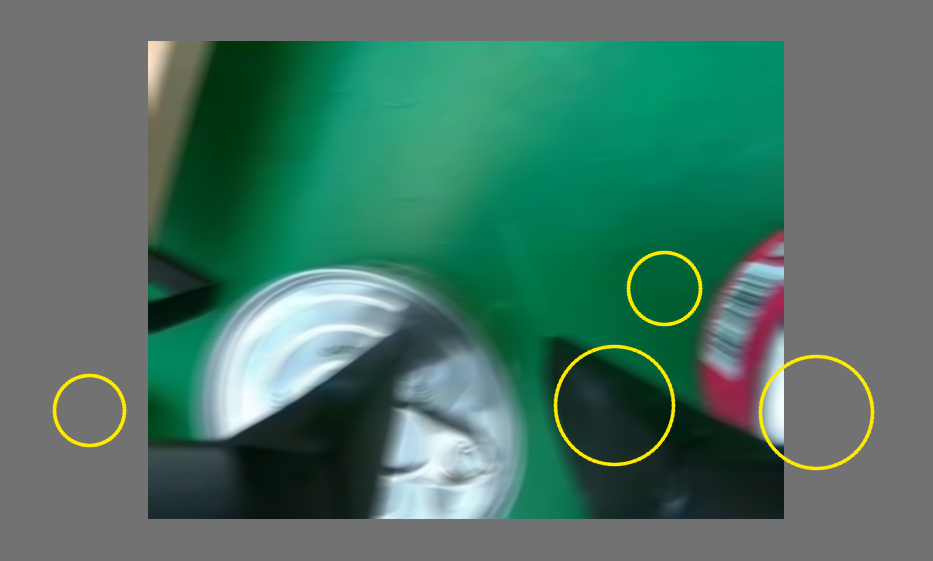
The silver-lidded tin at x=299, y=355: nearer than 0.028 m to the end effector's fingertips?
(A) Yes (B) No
B

